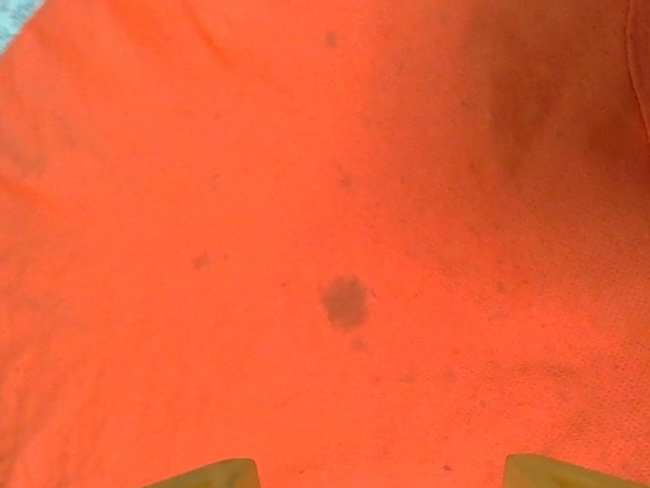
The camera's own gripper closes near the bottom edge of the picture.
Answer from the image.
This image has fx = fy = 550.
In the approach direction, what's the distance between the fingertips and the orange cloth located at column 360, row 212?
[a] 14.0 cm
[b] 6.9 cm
[a] 14.0 cm
